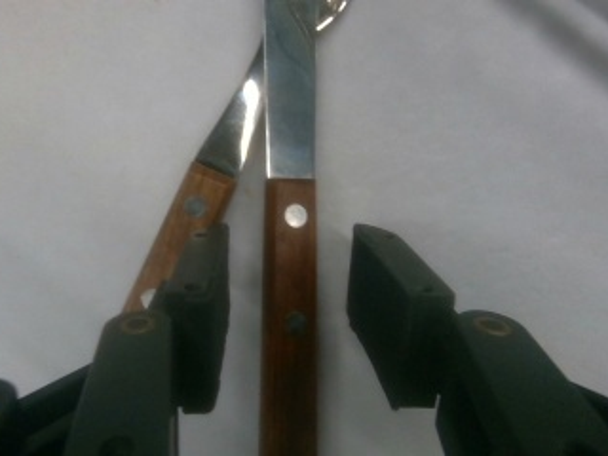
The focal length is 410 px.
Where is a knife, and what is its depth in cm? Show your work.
Location: (293, 261)
Opposite edges: (265, 228), (316, 228)
Size in pixels = 316 - 265 = 51 px
Real size: about 1.3 cm
Distance from the camera = focal length * real size / size in pixels = 410 * 1.3 / 51 = 10.5 cm
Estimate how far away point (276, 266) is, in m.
0.11
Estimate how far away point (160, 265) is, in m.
0.11
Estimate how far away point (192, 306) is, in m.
0.07
